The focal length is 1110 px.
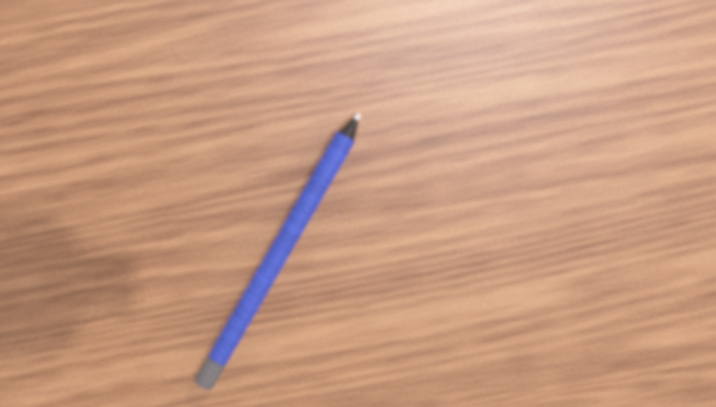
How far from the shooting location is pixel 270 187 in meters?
0.43

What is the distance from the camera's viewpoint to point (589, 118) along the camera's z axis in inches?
17.31

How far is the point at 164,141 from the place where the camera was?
0.42 meters

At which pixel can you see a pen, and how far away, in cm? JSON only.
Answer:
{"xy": [278, 253], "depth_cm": 42.7}

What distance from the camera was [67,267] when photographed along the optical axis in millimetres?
427
